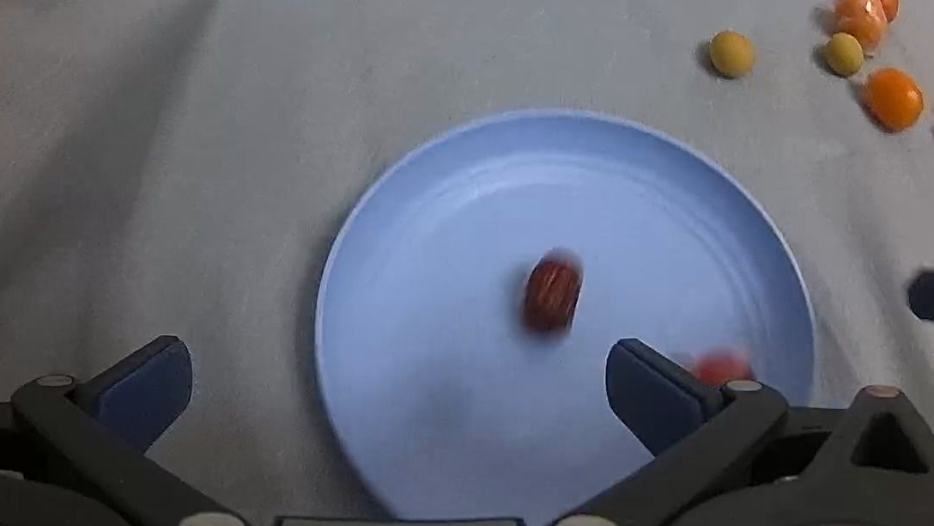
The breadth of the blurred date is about 0.023 metres.
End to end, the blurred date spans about 0.035 metres.
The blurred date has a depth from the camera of 0.237 metres.
